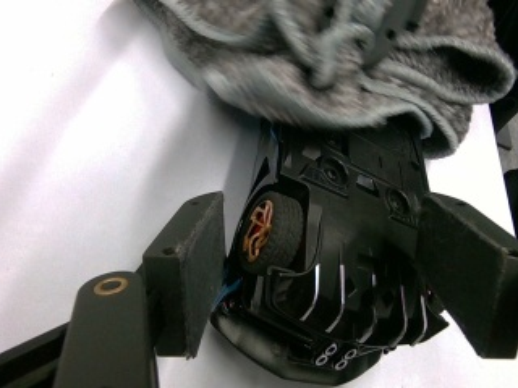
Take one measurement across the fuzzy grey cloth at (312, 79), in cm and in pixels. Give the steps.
Real span: about 13.8 cm
Edge pixels: (186, 79), (515, 79)
Span in pixels = 515 - 186 = 329 px
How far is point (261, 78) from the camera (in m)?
0.112
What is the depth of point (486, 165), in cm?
19.4
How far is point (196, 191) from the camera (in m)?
0.133
